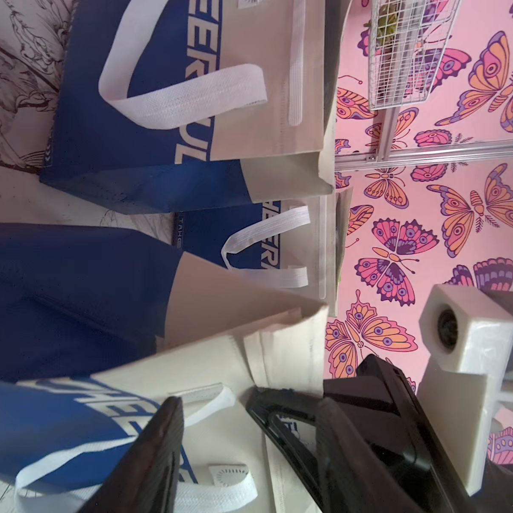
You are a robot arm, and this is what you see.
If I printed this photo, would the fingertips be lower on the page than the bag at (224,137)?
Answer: yes
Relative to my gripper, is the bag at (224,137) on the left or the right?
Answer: left
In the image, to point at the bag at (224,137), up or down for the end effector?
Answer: up
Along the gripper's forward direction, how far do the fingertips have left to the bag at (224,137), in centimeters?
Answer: 17.4 centimetres
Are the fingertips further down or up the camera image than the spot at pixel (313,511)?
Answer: up
